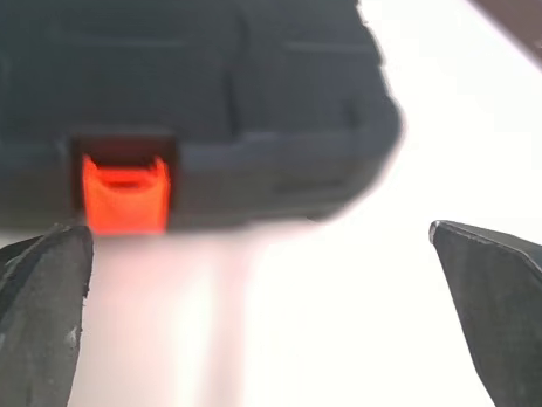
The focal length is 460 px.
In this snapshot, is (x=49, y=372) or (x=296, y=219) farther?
(x=296, y=219)

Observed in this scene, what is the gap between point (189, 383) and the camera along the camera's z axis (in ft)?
0.567

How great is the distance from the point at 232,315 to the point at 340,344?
0.154ft

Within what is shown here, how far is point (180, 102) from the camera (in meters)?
0.162

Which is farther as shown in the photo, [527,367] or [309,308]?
[309,308]

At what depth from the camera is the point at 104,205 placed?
0.503 feet

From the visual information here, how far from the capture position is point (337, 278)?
214 millimetres

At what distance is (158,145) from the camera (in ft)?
0.502

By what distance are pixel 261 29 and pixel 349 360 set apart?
0.144m

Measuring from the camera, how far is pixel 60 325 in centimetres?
7.5

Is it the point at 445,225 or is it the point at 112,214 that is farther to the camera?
the point at 112,214

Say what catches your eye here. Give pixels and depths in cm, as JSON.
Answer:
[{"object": "orange latch", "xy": [124, 194], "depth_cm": 15.1}]

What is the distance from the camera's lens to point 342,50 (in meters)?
0.203

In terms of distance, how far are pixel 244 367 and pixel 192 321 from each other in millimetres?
27

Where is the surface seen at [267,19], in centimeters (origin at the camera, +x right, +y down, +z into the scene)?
(-0.2, -8.1, 20.0)

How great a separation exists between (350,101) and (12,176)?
0.423 feet

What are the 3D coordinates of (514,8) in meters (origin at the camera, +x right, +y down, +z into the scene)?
(0.180, -0.145, 0.349)

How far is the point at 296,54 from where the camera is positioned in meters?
0.193
